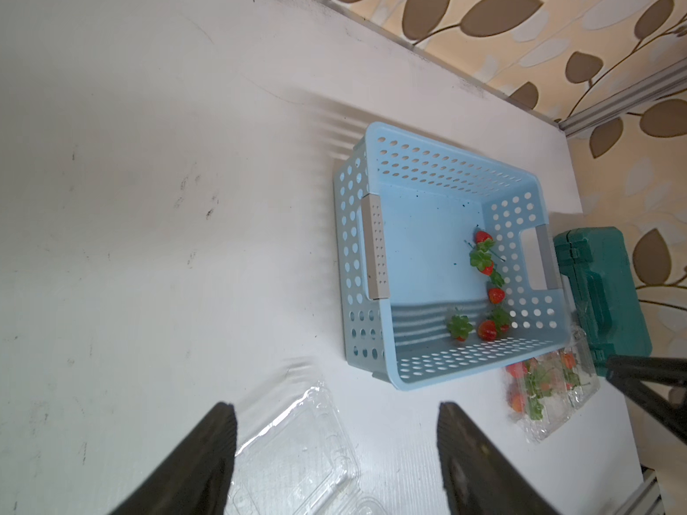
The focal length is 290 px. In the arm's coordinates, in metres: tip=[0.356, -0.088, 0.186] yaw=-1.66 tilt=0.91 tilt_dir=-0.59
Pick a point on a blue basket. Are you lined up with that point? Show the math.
Blue basket: at (419, 190)
Going straight down, the gripper lands at: (225, 375)
Offset right in the picture ~ 0.224 m
Offset up in the picture ~ 0.207 m
Picture right, in the arm's axes = (cos(yaw), sin(yaw)) = (cos(-1.66), sin(-1.66)) = (-0.089, -0.996)
Picture up, in the arm's axes = (-sin(yaw), cos(yaw)) = (0.996, -0.089)
Move = offset right * picture right + offset up * picture up = 0.224 * (-0.089, -0.996) + 0.207 * (0.996, -0.089) = (0.186, -0.242) m
New position = tip + move = (0.356, -0.088) + (0.186, -0.242) = (0.542, -0.330) m
Distance to move = sqrt(0.186**2 + (-0.242)**2) = 0.305 m
Lined up (within 0.02 m)? 0.305 >= 0.02, so no
